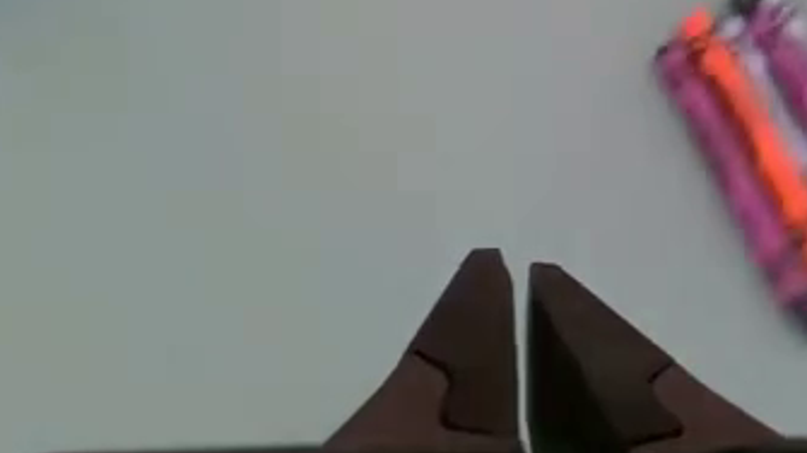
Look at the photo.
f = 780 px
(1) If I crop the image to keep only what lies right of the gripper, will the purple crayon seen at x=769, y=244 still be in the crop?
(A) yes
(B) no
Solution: A
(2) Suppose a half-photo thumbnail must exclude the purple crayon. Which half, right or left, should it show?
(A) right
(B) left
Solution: B
